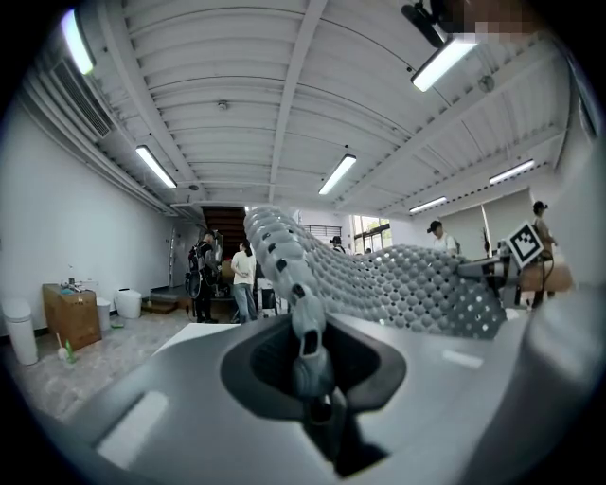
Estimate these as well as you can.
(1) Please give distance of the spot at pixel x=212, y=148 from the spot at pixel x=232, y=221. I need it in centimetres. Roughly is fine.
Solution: 261
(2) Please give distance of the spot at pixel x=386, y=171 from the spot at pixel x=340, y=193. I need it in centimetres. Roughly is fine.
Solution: 149
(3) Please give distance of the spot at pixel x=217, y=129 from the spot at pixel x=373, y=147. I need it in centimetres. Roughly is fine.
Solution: 241
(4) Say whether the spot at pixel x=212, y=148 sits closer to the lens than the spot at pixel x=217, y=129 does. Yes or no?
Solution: No
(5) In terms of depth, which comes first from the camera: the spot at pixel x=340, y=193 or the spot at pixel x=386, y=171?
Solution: spot at pixel x=386, y=171
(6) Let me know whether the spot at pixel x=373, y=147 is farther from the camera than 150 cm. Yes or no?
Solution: Yes
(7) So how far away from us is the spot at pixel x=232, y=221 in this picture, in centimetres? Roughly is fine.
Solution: 414
